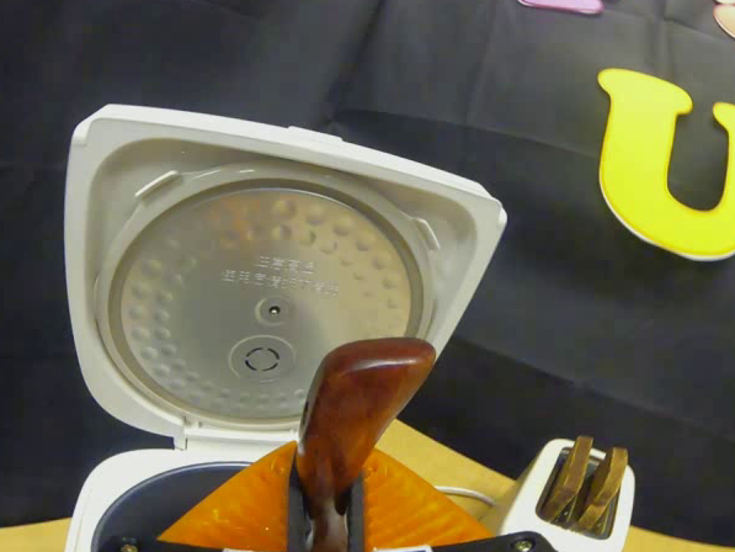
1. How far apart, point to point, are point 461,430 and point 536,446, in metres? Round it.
0.15 metres
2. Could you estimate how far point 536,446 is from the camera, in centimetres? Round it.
Approximately 61 centimetres.
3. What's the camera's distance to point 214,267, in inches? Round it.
Around 8 inches.
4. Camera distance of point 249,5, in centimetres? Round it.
Roughly 65 centimetres.
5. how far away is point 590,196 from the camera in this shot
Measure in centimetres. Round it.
Point 590,196 sits about 56 centimetres away.
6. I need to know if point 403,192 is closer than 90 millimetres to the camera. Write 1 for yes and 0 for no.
0
